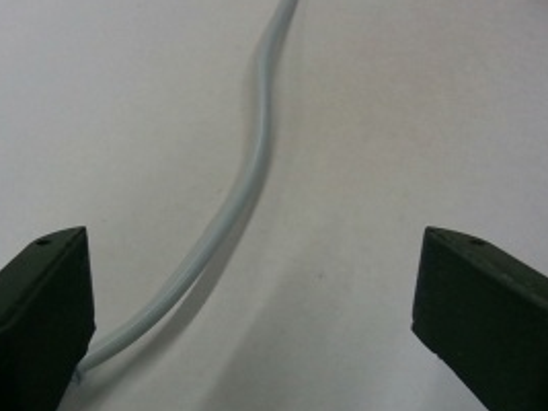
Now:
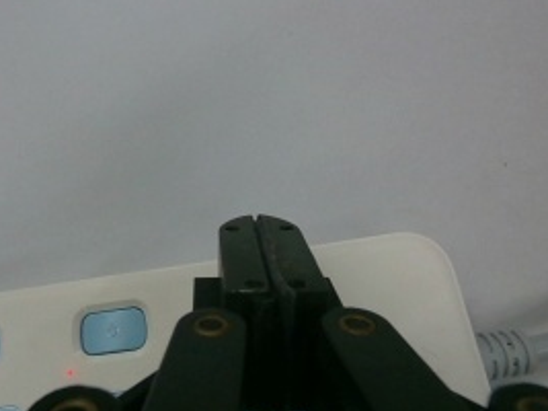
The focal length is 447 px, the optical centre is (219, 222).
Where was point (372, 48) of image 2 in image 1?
[12, 159]
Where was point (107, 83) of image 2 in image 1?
out of view
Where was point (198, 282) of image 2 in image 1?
on the gripper
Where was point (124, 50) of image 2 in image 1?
out of view
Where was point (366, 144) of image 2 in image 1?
[2, 232]
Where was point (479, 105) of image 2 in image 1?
[88, 180]
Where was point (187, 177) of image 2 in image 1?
out of view
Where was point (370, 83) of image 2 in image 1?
[9, 185]
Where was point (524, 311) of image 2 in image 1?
[117, 327]
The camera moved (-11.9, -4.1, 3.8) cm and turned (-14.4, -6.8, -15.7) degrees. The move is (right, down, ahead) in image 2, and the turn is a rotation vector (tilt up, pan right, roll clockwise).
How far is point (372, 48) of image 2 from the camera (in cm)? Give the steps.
In image 1: (12, 159)
Lens distortion: small
With the camera's turn undone = (12, 159) rotated by (14.4, 6.8, 15.7) degrees = (99, -6)
Parallax in x = 99 - 372 = -273 px
Pixels from centre = 99 - 219 = -120 px
Depth = (focal length * move right - pixels from centre * move ahead) / parallax = (447 * (-11.9) - (-120) * 3.8) / (-273) = (-5319.3 - (-456)) / (-273) = -4863.3 / (-273) = 17.8 cm
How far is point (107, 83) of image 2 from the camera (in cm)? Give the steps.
In image 1: out of view, so can't triangulate
Depth by eye ≈ 18.4 cm
